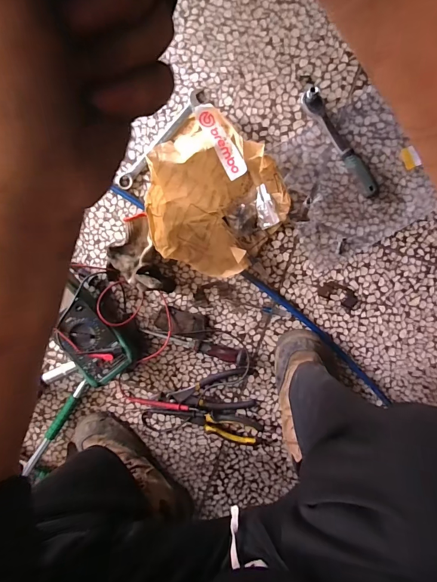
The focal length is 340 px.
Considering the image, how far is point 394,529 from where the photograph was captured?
19.0cm

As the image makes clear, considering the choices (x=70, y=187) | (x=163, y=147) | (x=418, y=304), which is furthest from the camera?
(x=418, y=304)

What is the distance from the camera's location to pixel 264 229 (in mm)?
599

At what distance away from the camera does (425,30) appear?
15.7 cm

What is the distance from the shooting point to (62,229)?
0.144 meters

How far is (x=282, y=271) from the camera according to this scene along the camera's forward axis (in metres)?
0.621

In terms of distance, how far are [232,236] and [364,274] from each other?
24.6cm

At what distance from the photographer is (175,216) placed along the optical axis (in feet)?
1.889

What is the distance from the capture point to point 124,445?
630mm

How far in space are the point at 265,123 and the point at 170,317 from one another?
0.375 m

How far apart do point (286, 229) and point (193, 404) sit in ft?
1.206

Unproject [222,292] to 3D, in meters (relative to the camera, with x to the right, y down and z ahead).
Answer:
(0.008, 0.003, 0.627)

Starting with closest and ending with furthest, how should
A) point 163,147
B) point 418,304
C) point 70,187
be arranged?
point 70,187 < point 163,147 < point 418,304

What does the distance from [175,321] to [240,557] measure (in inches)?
13.92

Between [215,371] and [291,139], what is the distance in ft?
1.430

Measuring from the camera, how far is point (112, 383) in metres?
0.658

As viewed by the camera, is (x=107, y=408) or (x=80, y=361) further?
(x=107, y=408)

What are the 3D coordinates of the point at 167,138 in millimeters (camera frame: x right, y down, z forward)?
(-88, -263, 590)

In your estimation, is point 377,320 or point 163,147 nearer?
point 163,147

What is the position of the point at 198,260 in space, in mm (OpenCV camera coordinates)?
(-34, -51, 577)

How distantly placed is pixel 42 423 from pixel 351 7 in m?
0.775

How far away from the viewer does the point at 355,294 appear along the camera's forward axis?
0.621 metres
